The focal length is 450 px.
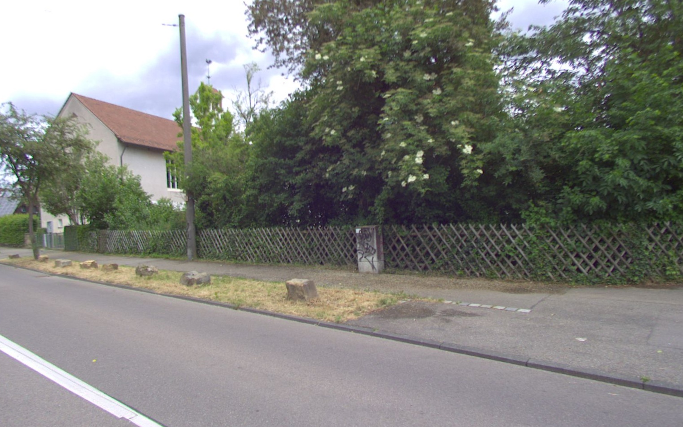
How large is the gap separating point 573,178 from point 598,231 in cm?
119

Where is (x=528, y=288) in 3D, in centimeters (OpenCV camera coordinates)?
(362, 143, 893)

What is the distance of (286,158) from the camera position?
44.1 ft

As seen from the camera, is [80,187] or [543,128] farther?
[80,187]

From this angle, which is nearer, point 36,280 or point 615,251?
point 615,251

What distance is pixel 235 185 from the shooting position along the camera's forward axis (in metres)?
14.8

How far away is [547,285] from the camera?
9041 mm

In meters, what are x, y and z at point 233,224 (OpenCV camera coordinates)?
(-3.90, 0.39, 15.92)

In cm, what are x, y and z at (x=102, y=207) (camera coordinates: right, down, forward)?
(-1269, -29, 2313)

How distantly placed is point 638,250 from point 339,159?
274 inches

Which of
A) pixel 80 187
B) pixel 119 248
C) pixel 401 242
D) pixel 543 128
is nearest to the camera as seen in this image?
pixel 543 128

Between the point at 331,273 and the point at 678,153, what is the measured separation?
7.82 meters

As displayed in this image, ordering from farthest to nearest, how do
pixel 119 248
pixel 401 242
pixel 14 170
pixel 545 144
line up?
pixel 119 248 → pixel 14 170 → pixel 401 242 → pixel 545 144

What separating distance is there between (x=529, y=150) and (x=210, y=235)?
11301mm

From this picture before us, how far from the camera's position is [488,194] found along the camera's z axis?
10221mm

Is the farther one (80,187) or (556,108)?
(80,187)

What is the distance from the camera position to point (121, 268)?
15.3m

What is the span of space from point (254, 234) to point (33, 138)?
1221cm

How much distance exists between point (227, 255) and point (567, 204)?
1074 cm

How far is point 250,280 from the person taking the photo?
1094 centimetres

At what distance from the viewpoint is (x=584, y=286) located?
8741 millimetres

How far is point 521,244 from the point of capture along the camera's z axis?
956 centimetres

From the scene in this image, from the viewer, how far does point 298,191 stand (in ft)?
45.4
